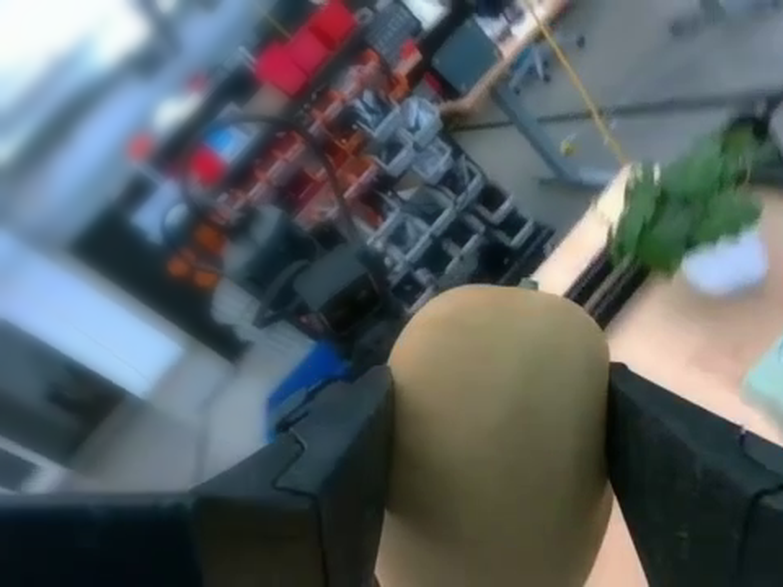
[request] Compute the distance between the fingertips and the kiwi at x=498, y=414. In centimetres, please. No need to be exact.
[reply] 2 cm.
